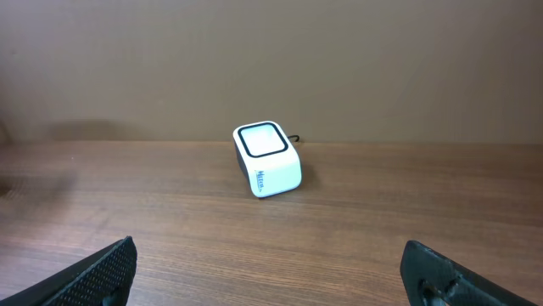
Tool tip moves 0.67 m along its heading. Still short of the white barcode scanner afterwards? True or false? false
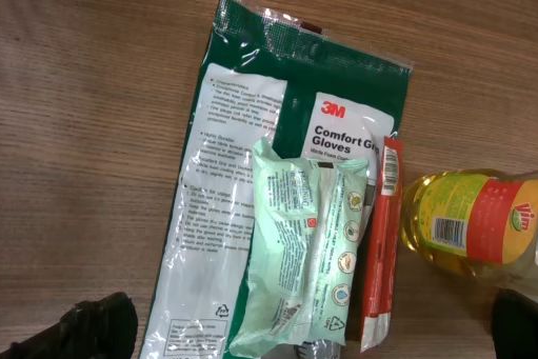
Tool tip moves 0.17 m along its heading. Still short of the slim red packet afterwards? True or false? false
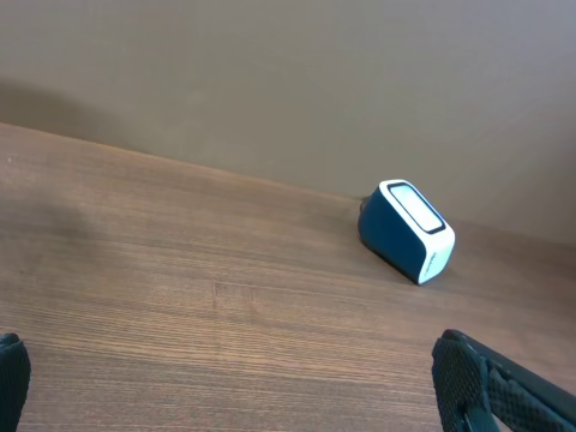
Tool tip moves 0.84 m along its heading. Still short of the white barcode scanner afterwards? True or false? false
